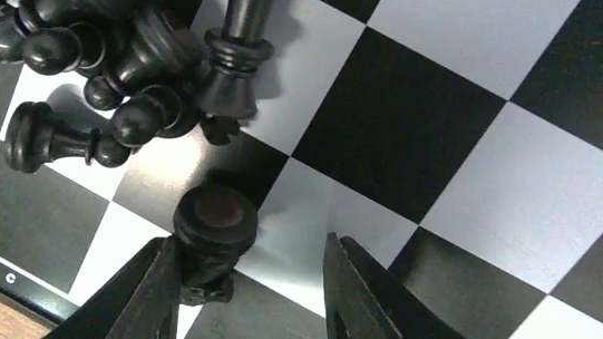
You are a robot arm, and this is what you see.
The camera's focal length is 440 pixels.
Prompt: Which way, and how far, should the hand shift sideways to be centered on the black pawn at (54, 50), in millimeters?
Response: 34 millimeters left.

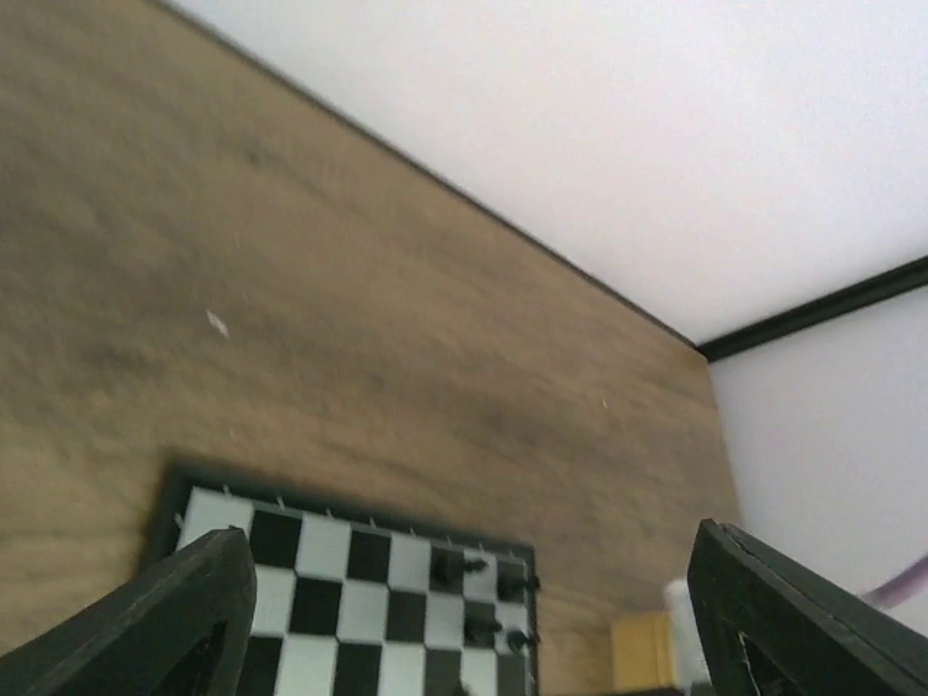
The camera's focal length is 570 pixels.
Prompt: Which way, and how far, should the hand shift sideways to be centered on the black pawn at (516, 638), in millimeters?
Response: 33 millimeters right.

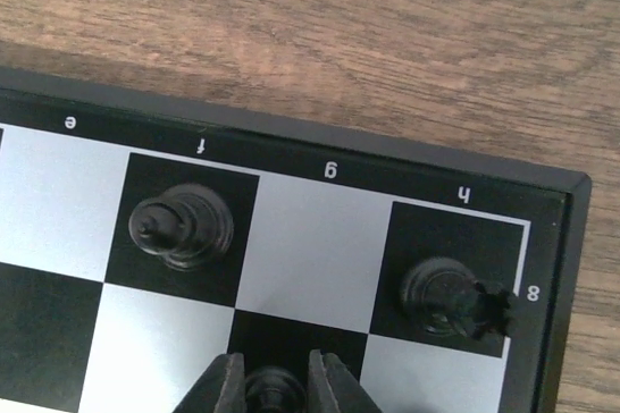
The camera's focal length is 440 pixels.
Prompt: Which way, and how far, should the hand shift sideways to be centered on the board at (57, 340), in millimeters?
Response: 52 millimeters left.

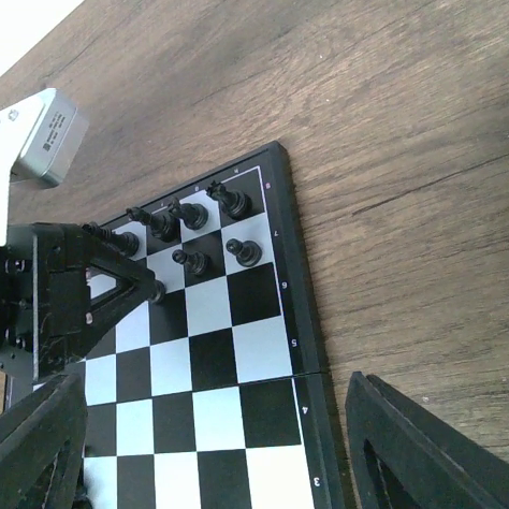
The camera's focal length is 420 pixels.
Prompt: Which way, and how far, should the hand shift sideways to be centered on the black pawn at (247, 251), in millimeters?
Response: 19 millimeters right.

